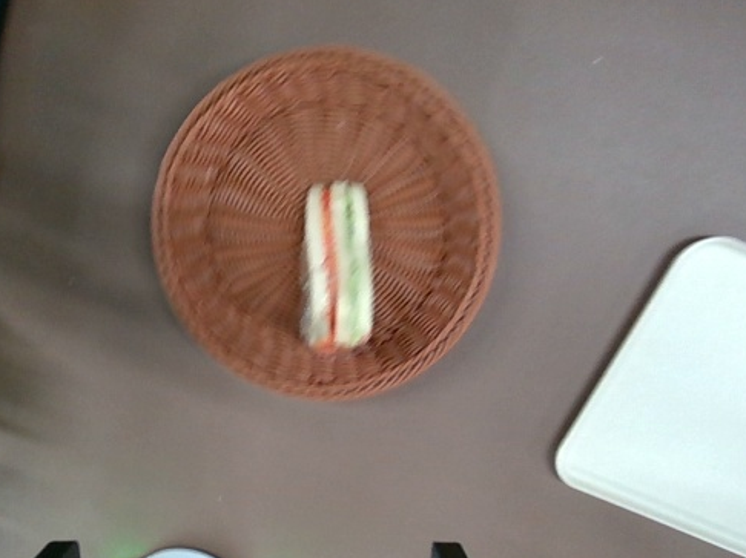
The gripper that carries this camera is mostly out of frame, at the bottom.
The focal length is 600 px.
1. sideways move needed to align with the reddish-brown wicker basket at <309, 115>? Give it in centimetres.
1.8 centimetres right
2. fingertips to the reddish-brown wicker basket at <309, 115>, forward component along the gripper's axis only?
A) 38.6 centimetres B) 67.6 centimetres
A
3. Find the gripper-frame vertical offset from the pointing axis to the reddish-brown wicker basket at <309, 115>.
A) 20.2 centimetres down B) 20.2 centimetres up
B
